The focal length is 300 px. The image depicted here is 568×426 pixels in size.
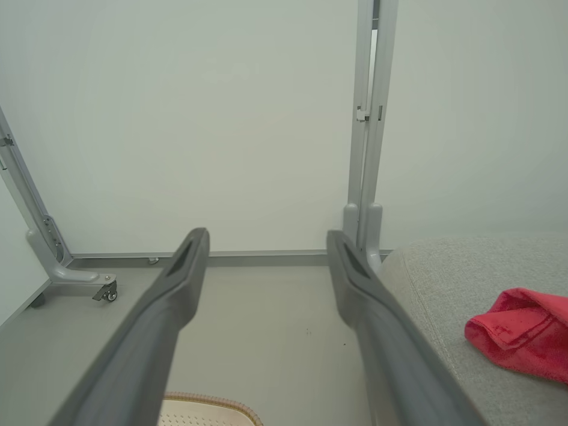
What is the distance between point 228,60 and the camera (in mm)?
679

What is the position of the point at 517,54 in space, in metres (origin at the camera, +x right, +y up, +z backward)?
(0.511, 0.348, -0.671)

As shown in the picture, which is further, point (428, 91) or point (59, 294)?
point (59, 294)

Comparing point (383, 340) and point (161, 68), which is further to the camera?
point (161, 68)

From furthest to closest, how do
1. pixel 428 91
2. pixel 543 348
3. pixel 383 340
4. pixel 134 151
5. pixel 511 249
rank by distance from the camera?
pixel 134 151
pixel 428 91
pixel 511 249
pixel 543 348
pixel 383 340

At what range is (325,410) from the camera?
23.30 inches

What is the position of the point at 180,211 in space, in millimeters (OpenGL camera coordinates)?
(-316, 3, -872)

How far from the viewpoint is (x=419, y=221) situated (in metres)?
0.872

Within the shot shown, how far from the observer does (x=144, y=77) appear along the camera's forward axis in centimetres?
69.1

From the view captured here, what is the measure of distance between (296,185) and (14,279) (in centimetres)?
81.3

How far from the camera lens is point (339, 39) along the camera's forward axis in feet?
2.179

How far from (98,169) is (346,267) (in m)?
0.919

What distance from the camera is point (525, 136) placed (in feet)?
2.477

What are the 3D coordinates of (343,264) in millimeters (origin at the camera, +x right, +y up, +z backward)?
(19, -16, -95)

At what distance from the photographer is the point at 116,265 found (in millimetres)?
1001

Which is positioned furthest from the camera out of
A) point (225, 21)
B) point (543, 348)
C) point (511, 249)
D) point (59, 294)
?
point (59, 294)

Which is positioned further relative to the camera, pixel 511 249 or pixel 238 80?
pixel 238 80

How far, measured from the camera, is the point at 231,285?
91.4 centimetres

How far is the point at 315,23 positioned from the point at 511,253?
22.63 inches

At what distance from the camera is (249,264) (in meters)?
0.990

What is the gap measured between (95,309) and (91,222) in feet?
0.896

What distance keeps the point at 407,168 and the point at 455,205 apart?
0.596 feet

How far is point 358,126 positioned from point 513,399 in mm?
616
